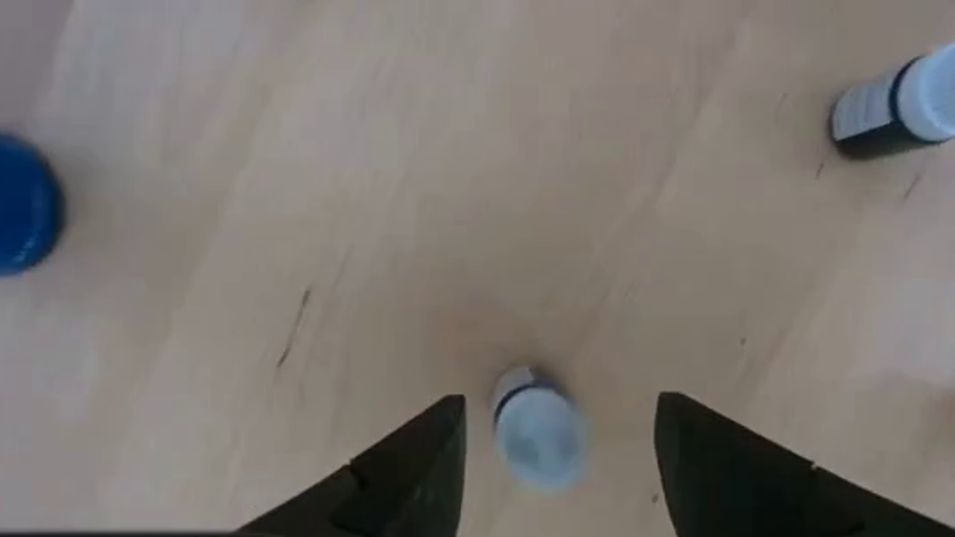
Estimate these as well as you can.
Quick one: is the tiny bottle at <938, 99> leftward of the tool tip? No
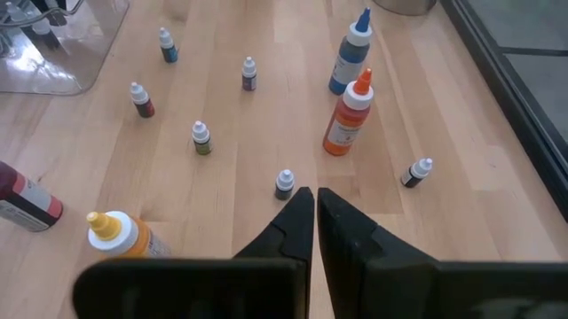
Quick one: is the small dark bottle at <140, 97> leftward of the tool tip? Yes
